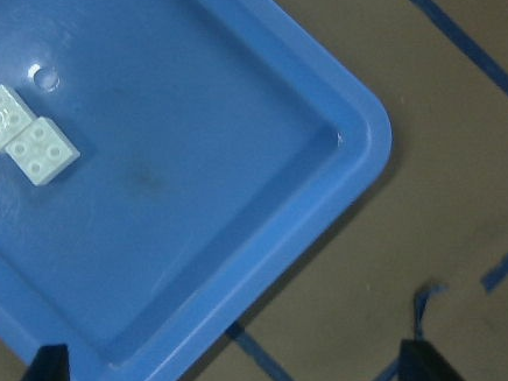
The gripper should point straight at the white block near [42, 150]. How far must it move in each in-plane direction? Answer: Roughly 107 mm to the left and 43 mm up.
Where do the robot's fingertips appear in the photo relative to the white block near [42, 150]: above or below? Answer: The robot's fingertips appear below the white block near [42, 150] in the photo.
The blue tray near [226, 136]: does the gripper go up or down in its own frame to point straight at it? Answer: To aim directly at the blue tray near [226, 136], the end effector must shift, in its own frame, up.
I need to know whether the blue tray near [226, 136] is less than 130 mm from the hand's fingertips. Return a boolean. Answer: False
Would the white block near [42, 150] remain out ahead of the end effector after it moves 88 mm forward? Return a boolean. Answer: True
